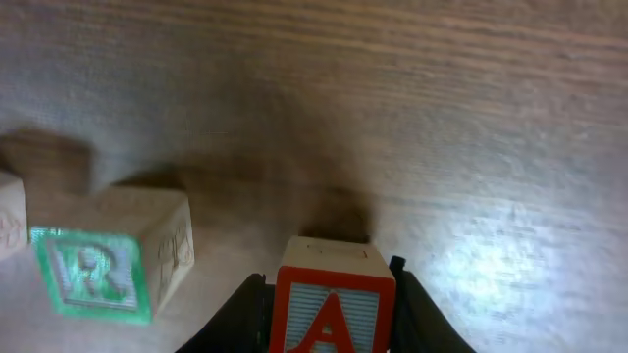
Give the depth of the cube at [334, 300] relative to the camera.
7.8 centimeters
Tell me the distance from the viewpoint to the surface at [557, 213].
10.4 centimeters
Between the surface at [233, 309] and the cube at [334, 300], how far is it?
2.5 centimeters
